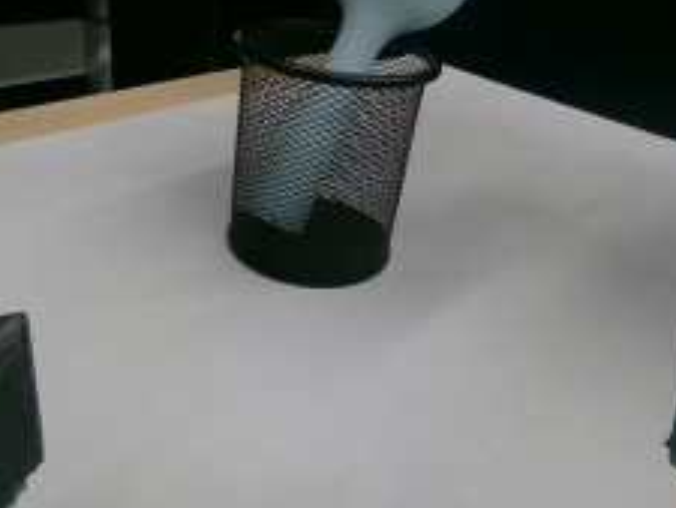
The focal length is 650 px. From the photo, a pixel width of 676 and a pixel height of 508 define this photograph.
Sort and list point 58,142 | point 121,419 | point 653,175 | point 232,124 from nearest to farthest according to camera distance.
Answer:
point 121,419, point 58,142, point 232,124, point 653,175

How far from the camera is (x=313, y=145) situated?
27.1 cm

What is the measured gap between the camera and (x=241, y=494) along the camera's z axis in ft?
0.656

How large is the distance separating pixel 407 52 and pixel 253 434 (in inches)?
7.54

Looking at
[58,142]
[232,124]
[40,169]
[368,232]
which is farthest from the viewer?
[232,124]

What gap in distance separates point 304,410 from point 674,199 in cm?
35.1

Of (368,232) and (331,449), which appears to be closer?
(331,449)

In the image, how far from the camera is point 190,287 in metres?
0.290

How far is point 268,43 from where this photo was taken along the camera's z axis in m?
0.304

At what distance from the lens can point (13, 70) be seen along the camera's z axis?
5.551 ft

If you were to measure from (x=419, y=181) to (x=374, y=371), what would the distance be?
7.73 inches

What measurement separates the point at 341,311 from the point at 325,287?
0.018 m

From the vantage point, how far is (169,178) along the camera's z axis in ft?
1.237

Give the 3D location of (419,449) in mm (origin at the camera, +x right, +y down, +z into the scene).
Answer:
(28, 70, 230)

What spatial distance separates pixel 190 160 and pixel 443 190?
0.524 ft

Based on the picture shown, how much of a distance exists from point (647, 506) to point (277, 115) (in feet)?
0.654

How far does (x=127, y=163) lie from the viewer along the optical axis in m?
0.386

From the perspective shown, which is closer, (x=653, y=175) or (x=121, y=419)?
(x=121, y=419)

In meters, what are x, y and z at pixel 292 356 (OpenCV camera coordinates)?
(-0.019, 0.042, 0.262)

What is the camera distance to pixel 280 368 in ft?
0.832

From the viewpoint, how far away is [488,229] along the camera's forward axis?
1.270ft

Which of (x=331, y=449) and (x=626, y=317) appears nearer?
(x=331, y=449)

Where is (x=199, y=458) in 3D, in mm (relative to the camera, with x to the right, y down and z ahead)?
(-46, 68, 209)
